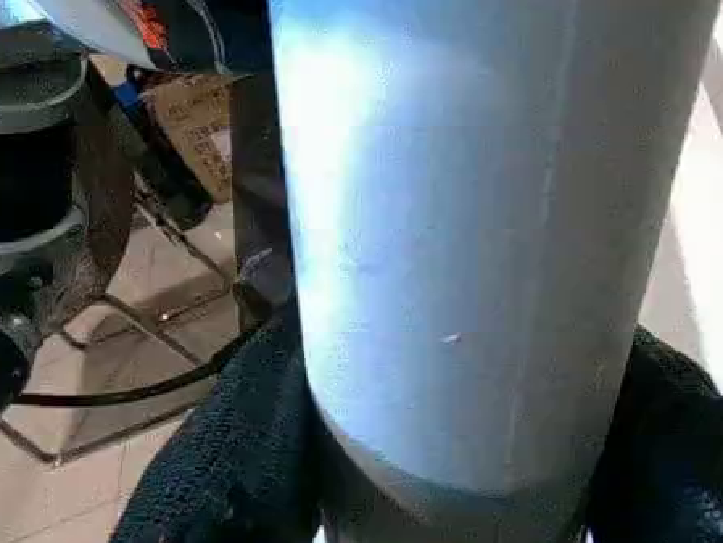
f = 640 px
the leg near <483, 184> depth value (cm): 5
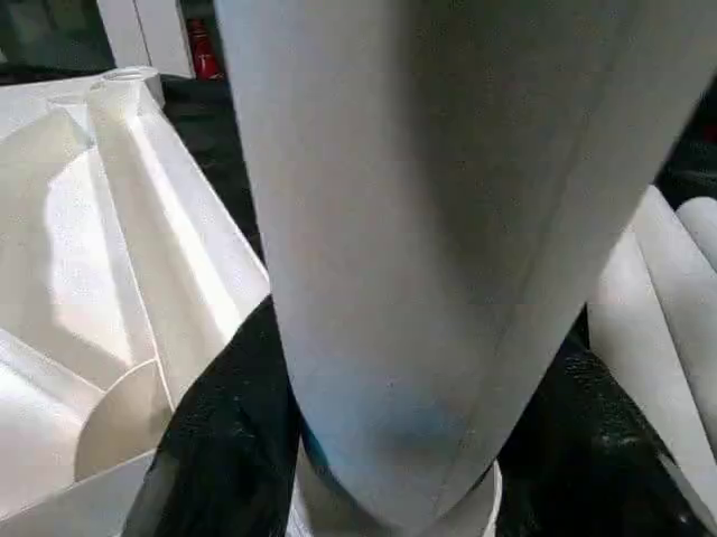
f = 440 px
point <621, 490> depth value (cm): 6
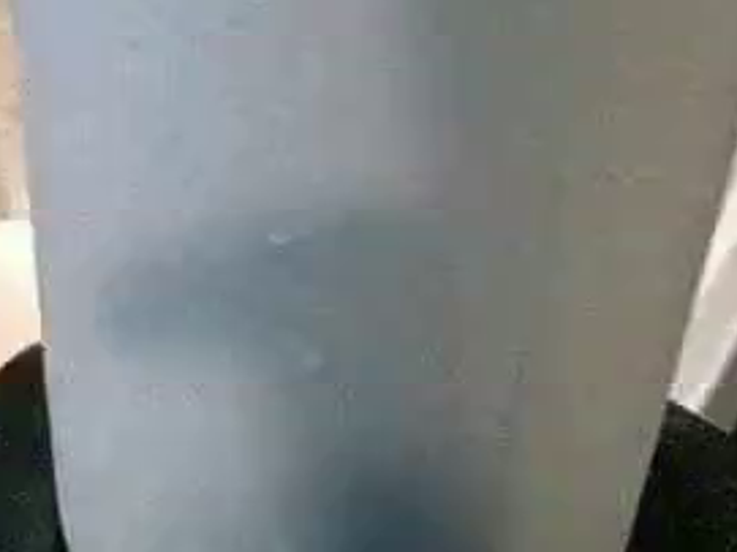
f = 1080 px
the tube near <417, 240> depth value (cm): 5
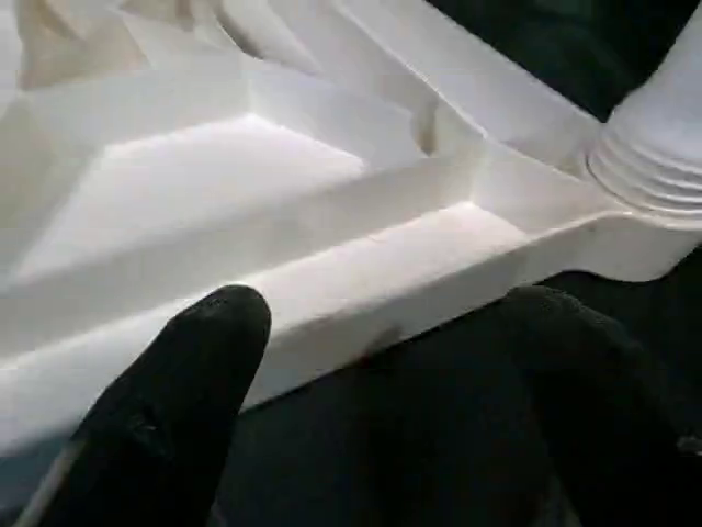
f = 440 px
point <70, 304> depth value (cm): 16
